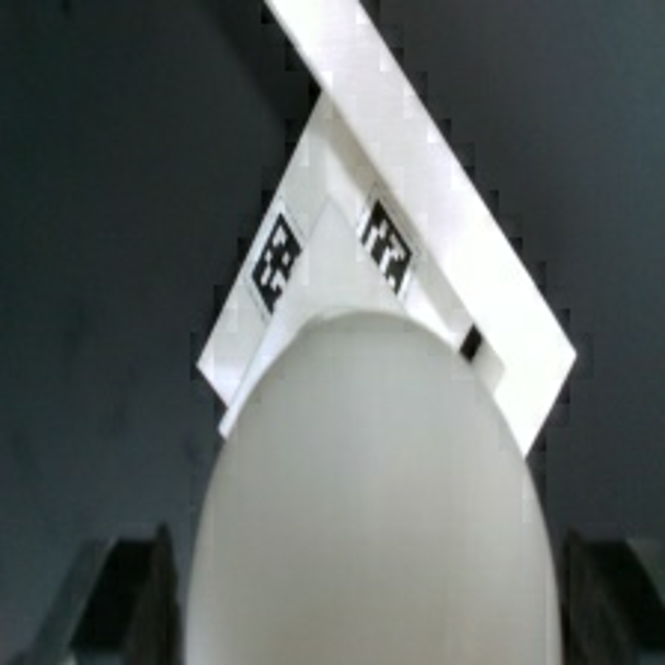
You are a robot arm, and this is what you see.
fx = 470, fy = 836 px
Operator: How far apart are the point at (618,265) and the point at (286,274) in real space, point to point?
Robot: 14.9 cm
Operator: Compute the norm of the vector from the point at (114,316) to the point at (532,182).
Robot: 18.8 cm
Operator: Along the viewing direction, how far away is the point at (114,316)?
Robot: 21.0 cm
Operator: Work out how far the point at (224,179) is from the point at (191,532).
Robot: 9.5 cm
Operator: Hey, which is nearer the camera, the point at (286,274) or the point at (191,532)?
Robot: the point at (286,274)
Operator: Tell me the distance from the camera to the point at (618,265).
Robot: 21.2 cm
